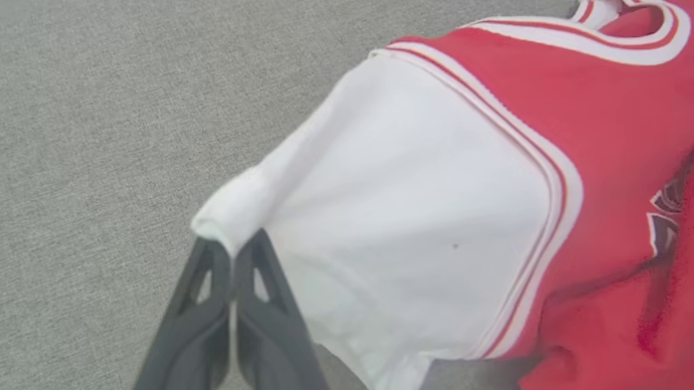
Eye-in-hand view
<question>How far does the surface at 51,153 lie from the point of view of this shot? Roughly is fine.</question>
<answer>246 mm</answer>
<question>What's the range from the camera to the surface at 3,49? Roughly is fine.</question>
<answer>281 mm</answer>
<question>Distance of the surface at 170,127 from the lens? Roughly is fine.</question>
<answer>265 mm</answer>
<question>Measure how far the surface at 3,49 and the surface at 485,96 are from each other. Roughly is fine.</question>
<answer>289 mm</answer>
